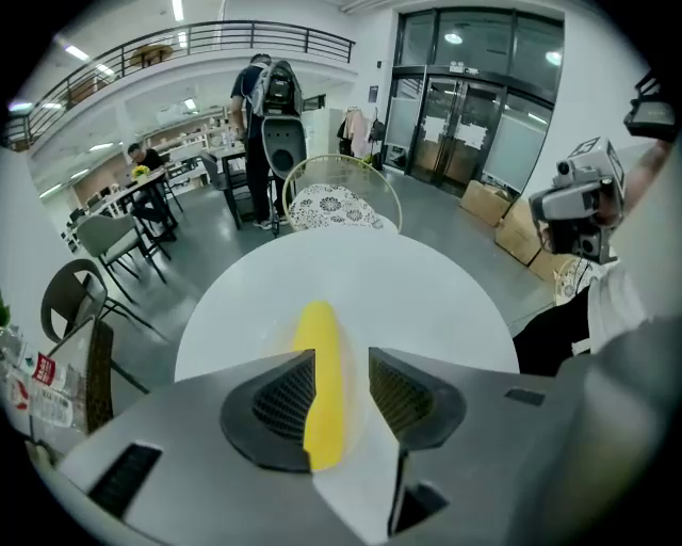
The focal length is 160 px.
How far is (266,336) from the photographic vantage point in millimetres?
186

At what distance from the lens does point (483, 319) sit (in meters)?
0.212

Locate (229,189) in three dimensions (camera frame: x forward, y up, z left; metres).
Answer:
(1.241, 0.779, 1.071)

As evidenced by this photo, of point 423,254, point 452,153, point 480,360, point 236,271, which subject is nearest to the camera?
point 480,360

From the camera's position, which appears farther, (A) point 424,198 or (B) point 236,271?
(A) point 424,198

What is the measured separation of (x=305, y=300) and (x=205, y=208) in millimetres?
2756

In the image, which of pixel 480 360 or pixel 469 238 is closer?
pixel 480 360

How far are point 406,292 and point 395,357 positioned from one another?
167 mm

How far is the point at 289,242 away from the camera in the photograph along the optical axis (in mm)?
311

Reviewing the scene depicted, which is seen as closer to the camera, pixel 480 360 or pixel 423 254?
pixel 480 360

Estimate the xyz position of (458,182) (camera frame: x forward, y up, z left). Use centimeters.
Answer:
(322.5, 222.3, -288.0)

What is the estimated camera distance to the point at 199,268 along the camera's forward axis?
1.136 metres

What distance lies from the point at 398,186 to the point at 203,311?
372.9 cm

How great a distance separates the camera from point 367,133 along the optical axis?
337.5cm

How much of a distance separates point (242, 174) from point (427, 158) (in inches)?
168.19

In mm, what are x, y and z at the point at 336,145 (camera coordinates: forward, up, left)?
(4010, 3690, 207)

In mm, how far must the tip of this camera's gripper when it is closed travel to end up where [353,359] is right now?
80

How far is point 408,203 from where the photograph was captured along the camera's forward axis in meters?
2.498

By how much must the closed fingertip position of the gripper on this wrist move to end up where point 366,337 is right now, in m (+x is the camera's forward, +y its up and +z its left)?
(0.081, -0.028, -0.020)

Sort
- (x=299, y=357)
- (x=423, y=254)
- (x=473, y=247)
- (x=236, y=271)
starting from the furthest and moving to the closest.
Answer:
(x=473, y=247) → (x=423, y=254) → (x=236, y=271) → (x=299, y=357)

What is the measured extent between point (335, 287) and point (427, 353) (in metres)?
0.159

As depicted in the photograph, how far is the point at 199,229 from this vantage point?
1511mm

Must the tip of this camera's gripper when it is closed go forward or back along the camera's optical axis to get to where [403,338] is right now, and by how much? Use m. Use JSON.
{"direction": "forward", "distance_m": 0.083}

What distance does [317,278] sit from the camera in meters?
0.255

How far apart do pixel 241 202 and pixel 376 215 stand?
1504mm

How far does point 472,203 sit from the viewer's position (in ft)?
8.561

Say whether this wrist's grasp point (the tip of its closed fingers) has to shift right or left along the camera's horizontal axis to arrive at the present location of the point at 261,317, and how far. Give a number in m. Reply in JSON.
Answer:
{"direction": "left", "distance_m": 0.119}
